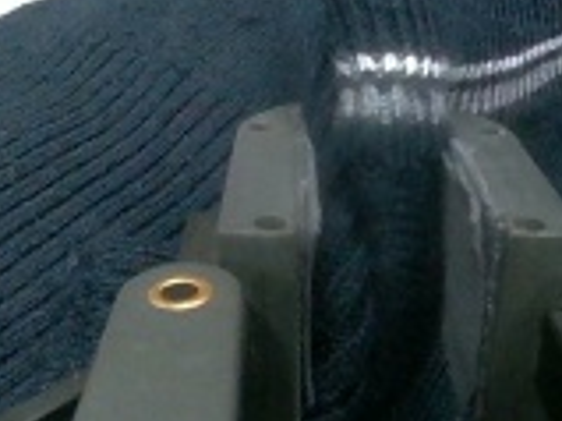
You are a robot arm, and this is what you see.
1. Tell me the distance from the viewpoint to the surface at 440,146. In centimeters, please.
10.8 centimeters
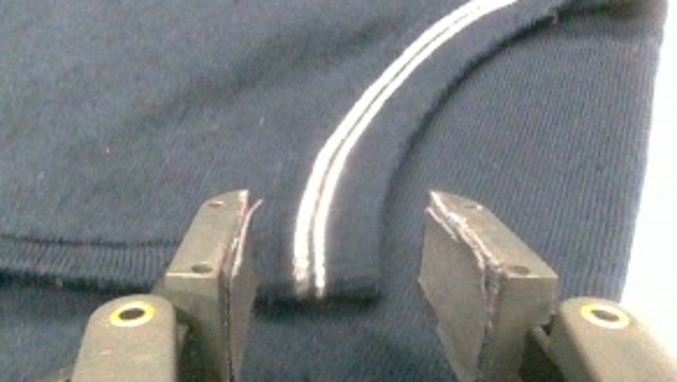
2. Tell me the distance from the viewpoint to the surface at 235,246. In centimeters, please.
8.3 centimeters
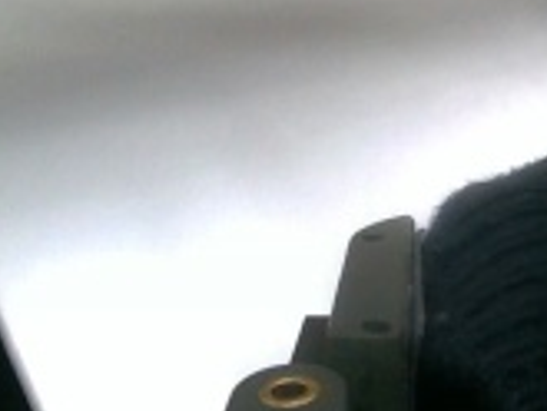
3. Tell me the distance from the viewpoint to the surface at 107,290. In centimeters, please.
15.0 centimeters
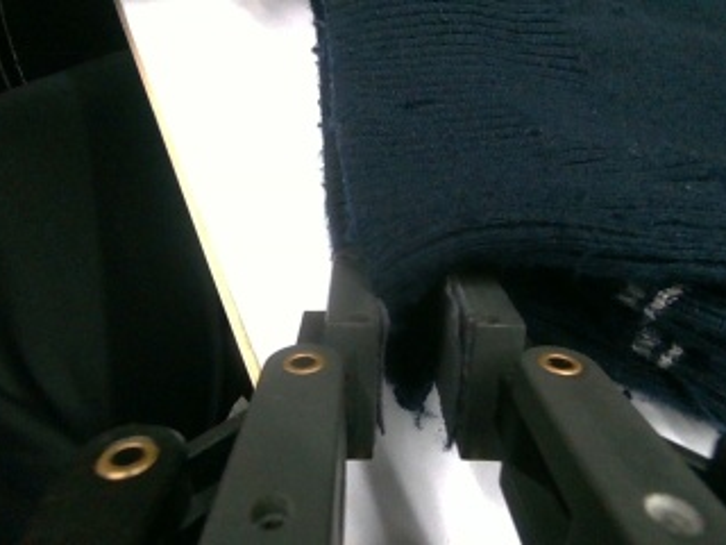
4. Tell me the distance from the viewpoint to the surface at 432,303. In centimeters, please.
9.5 centimeters
